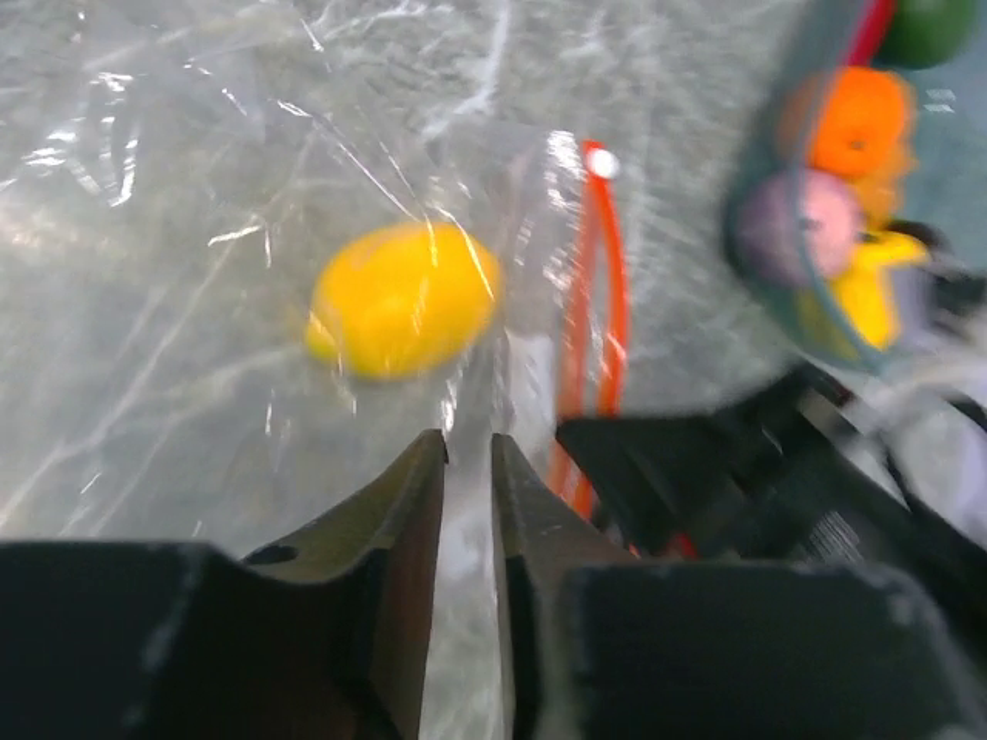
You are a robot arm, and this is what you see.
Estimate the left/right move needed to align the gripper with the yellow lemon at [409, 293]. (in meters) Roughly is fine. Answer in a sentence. With respect to the gripper tips, the lateral displacement of the yellow lemon at [409, 293] is 0.03 m to the left.
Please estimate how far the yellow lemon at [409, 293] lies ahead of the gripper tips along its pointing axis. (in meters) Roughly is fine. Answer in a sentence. Moving straight along its axis, the tool tip reaches the level of the yellow lemon at [409, 293] after 0.10 m.
